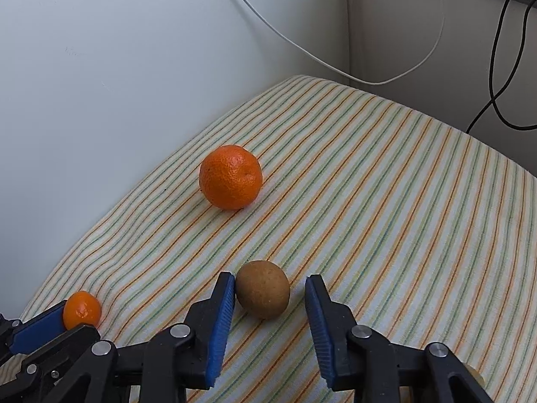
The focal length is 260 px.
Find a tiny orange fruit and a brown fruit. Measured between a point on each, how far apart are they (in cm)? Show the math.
Tiny orange fruit: at (83, 308), depth ~ 11.9 cm
Brown fruit: at (261, 285), depth ~ 11.0 cm
Gap in the image plane ~ 10.7 cm
Depth gap = 11.9 - 11.0 = 0.9 cm
Straight-line distance = sqrt(gap in the image plane**2 + depth gap**2) = sqrt(10.7**2 + 0.9**2) = 10.7 cm
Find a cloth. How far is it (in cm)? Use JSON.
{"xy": [426, 231], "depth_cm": 12.7}
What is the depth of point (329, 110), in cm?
20.2
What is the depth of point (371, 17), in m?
0.25
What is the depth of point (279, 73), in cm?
25.1
